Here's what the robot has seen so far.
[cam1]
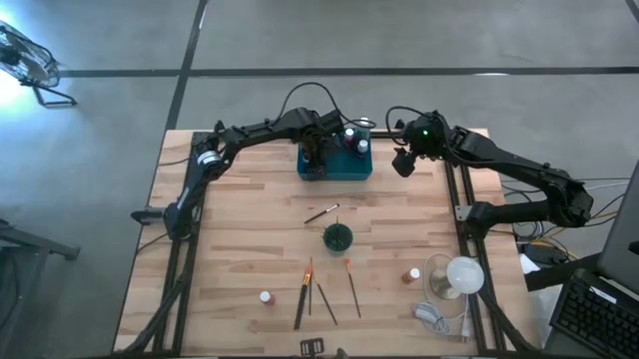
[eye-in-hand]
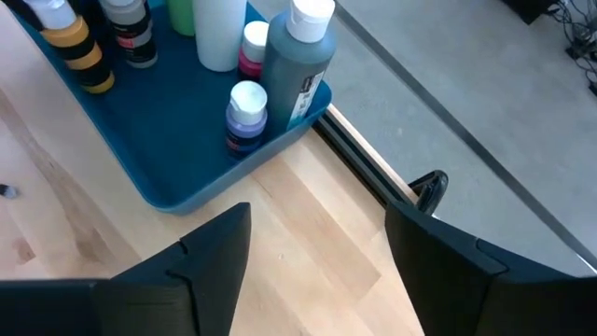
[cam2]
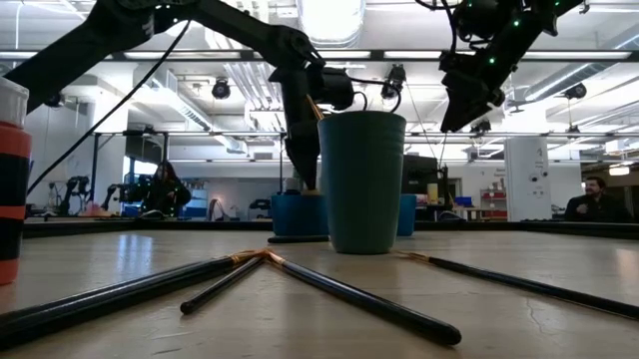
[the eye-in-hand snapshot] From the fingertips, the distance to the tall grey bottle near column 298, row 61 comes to 12.9 centimeters.
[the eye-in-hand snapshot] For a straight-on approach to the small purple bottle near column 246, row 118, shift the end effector 4.9 centimeters left and 0.8 centimeters up.
